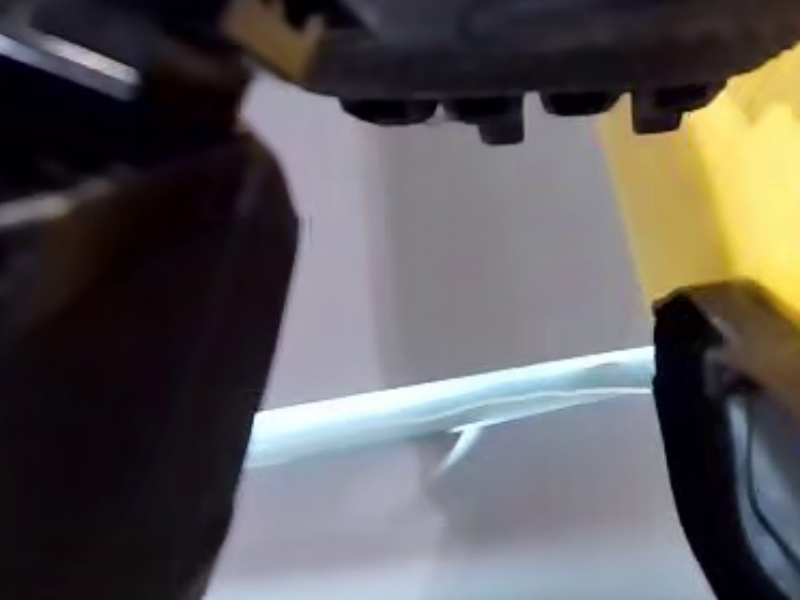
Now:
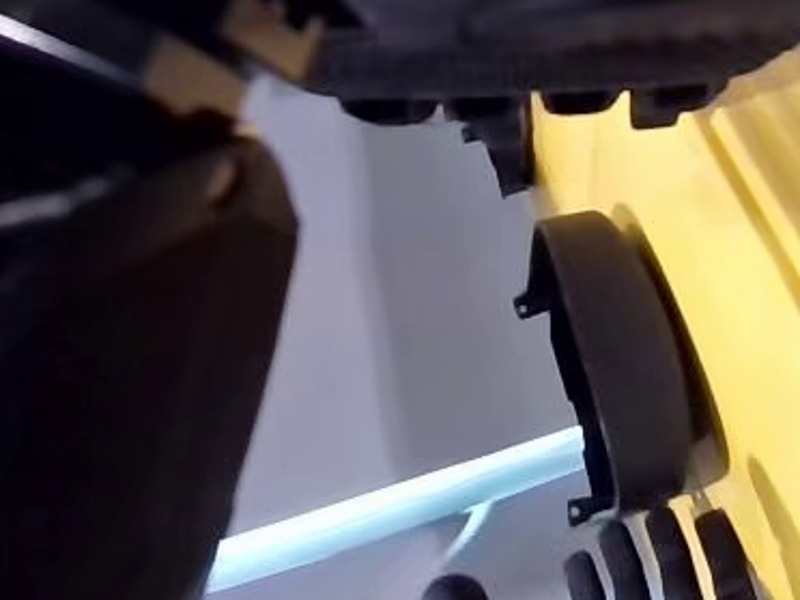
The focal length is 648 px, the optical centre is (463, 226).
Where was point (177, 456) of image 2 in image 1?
on the gripper
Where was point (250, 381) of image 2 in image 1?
on the gripper
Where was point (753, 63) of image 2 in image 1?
on the gripper
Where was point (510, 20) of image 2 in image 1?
on the gripper
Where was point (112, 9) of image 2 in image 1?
on the gripper
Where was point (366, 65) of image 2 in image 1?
on the gripper
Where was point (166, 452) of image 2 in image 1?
on the gripper
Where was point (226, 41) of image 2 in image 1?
on the gripper
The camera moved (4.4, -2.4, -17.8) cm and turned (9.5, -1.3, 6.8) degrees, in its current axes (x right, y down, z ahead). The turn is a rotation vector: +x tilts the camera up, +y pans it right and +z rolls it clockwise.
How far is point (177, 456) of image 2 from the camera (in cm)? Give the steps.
In image 1: it moves with the camera, so can't triangulate
Depth ~ 6.6 cm
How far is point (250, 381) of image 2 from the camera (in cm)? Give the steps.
In image 1: it moves with the camera, so can't triangulate
Depth ~ 7.5 cm
